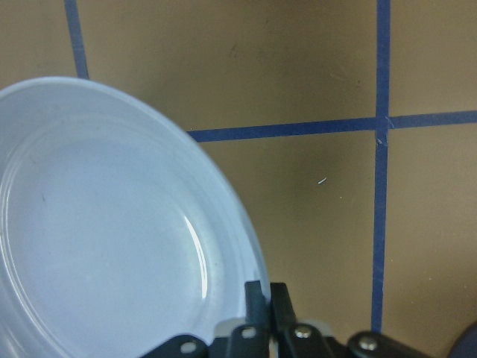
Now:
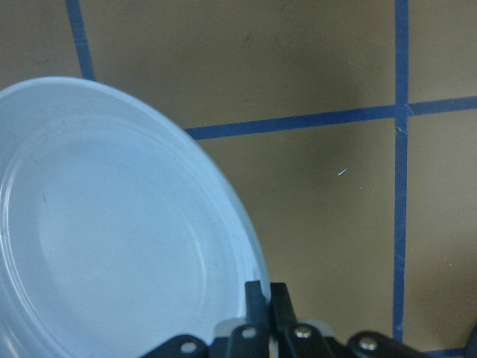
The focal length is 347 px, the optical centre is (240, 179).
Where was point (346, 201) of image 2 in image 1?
[326, 209]
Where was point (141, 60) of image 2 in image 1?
[133, 66]
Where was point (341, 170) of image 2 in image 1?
[322, 179]
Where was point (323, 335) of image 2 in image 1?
on the gripper
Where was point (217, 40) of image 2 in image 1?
[204, 49]
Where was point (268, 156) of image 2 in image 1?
[251, 162]
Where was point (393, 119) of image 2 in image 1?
[374, 131]
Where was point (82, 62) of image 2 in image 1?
[78, 66]
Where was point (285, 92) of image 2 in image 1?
[269, 101]
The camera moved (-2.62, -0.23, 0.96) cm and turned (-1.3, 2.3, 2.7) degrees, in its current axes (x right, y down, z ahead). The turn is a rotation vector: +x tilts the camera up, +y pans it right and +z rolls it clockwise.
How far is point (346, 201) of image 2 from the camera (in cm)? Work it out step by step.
Same point in image 1: (326, 209)
Lens distortion: small
Without the rotation = (326, 209) rotated by (1.3, -2.3, -2.7) degrees = (312, 197)
Disparity in x = 312 - 346 = -34 px
Pixels from centre = 312 - 240 = 72 px
Depth = (focal length * move right - pixels from centre * move ahead) / disparity = (347 * (-2.62) - 72 * 0.96) / (-34) = (-909.14 - 69.12) / (-34) = -978.26 / (-34) = 28.8 cm
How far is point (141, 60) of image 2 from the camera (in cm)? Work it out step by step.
Same point in image 1: (133, 66)
Lens distortion: small
Without the rotation = (133, 66) rotated by (1.3, -2.3, -2.7) degrees = (111, 61)
Disparity in x = 111 - 141 = -30 px
Pixels from centre = 111 - 240 = -129 px
Depth = (focal length * move right - pixels from centre * move ahead) / disparity = (347 * (-2.62) - (-129) * 0.96) / (-30) = (-909.14 - (-123.84)) / (-30) = -785.3 / (-30) = 26.2 cm
